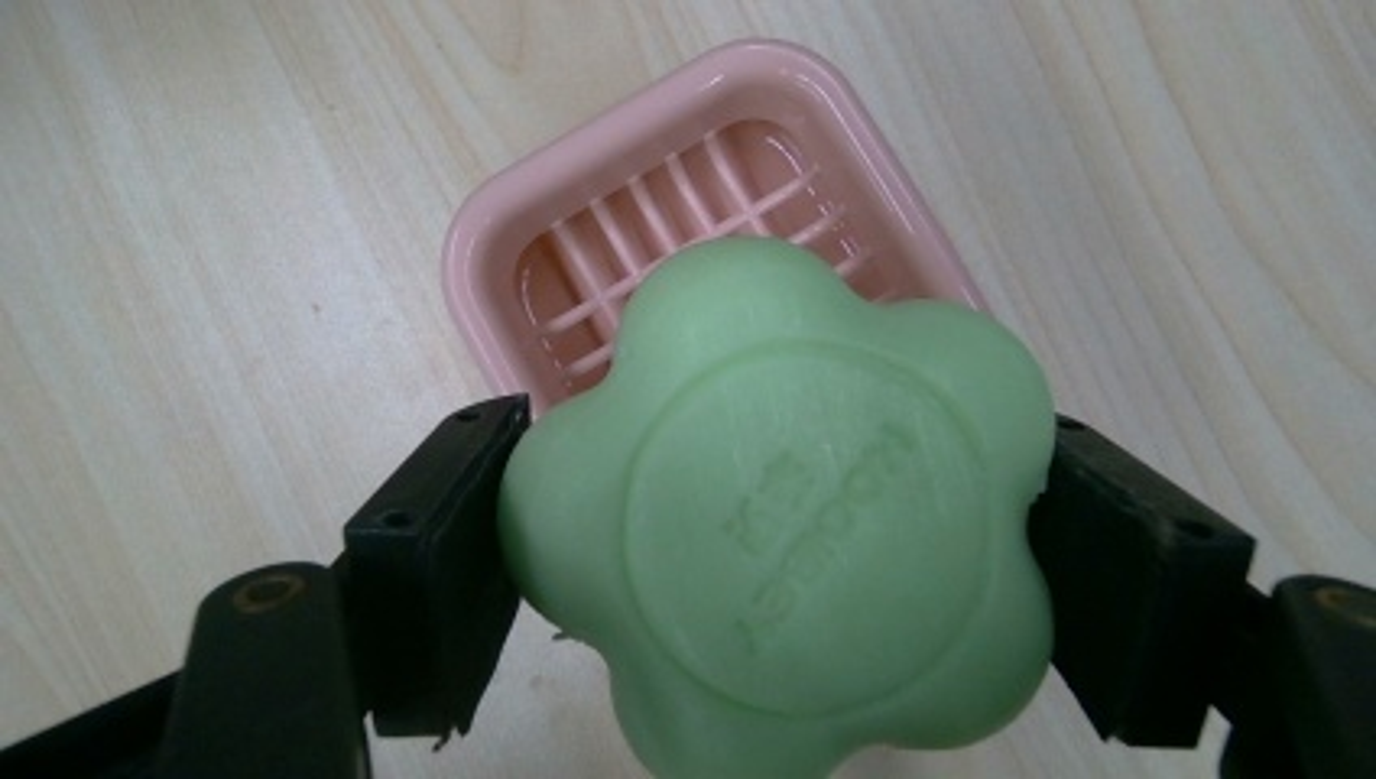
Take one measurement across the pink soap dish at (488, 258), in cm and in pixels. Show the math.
Real size ≈ 8.4 cm
Edge pixels: (443, 272), (898, 165)
Size in pixels = √((898 - 443)² + (272 - 165)²) = 467 px
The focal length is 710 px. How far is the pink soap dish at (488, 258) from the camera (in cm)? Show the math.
Distance from the camera = focal length · real size / size in pixels = 710 · 8.4 / 467 = 12.8 cm
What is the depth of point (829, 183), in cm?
13.4
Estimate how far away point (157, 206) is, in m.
0.17
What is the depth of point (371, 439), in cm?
16.2
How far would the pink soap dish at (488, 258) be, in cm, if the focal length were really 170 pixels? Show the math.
Distance from the camera = focal length · real size / size in pixels = 170 · 8.4 / 467 = 3.1 cm
